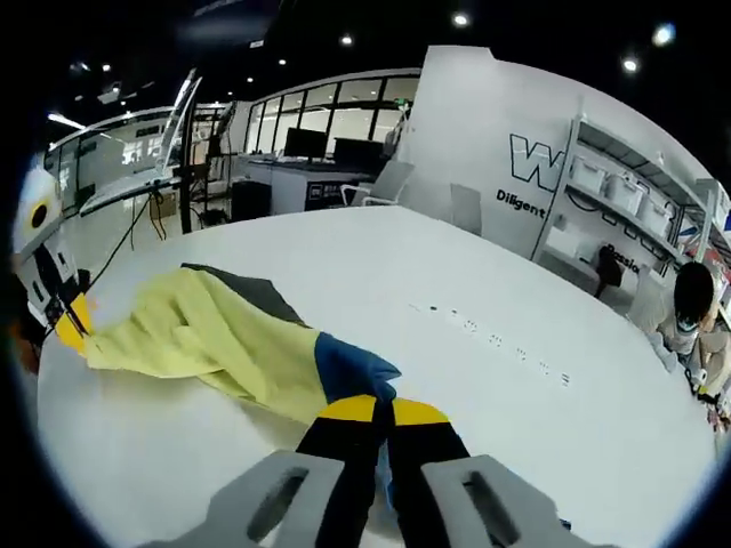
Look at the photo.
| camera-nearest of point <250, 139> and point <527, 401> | Point <527, 401> |
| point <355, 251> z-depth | 0.5 m |
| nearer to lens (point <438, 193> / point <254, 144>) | Point <438, 193> |
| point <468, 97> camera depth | 1.8 m |
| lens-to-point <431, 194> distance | 2.4 m |
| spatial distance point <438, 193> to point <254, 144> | 5.1 m |
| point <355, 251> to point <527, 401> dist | 0.4 m |
